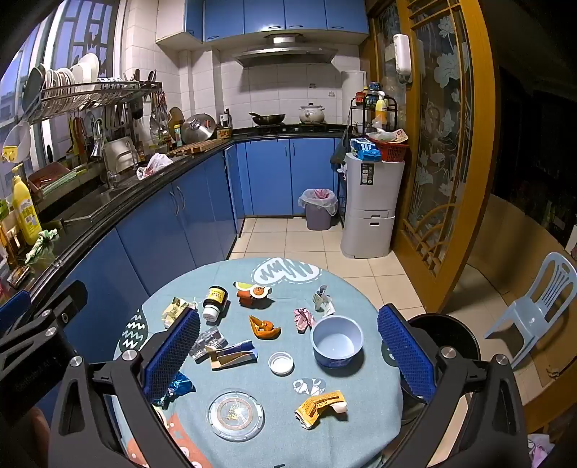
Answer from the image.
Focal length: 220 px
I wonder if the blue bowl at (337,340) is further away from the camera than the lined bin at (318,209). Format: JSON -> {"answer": false}
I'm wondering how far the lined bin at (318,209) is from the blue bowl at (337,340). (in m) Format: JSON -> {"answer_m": 1.452}
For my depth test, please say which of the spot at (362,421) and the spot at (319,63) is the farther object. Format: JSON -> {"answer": "spot at (319,63)"}
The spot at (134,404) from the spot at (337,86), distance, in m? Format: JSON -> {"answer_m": 2.442}
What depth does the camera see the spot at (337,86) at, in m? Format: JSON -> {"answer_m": 1.769}
